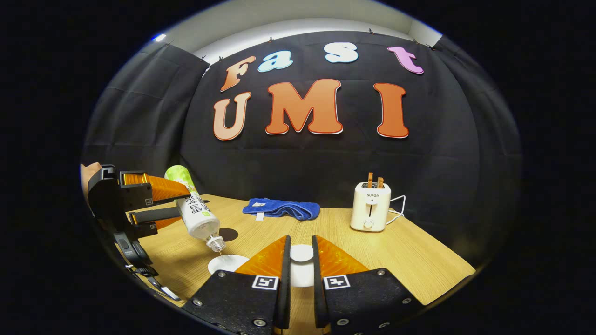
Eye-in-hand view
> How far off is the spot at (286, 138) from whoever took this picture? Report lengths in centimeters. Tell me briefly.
The distance between the lens and the spot at (286, 138) is 66.6 cm.
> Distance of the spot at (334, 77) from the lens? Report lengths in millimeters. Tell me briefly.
In this image, the depth of the spot at (334, 77) is roughly 571 mm.
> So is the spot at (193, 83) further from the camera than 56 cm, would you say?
yes
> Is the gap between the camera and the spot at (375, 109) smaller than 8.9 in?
no
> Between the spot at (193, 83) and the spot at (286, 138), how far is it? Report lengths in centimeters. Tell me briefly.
The 3D distance between the spot at (286, 138) and the spot at (193, 83) comes to 120.8 cm.
